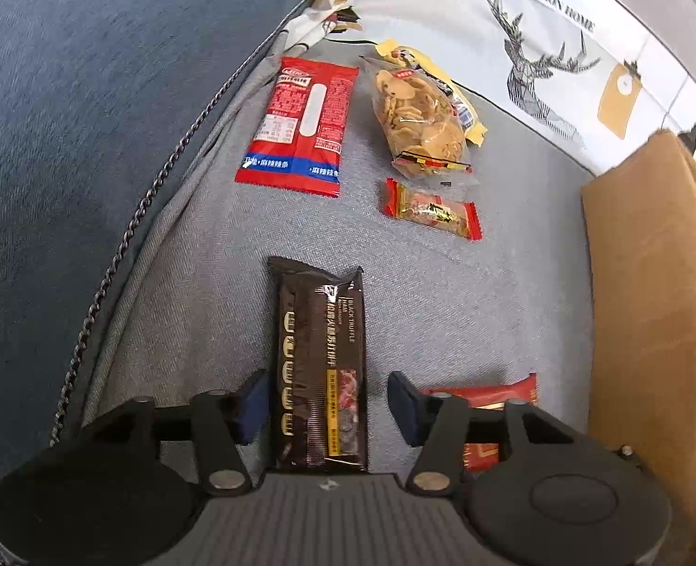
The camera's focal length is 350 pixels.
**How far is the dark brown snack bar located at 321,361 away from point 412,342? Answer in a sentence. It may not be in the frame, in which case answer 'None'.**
Between the dark brown snack bar located at 321,361 and point 412,342, the distance is 5.9 cm.

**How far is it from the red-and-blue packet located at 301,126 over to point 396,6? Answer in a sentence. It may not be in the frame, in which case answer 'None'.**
The real-world distance between the red-and-blue packet located at 301,126 and point 396,6 is approximately 26.9 cm.

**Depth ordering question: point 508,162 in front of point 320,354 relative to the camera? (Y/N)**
N

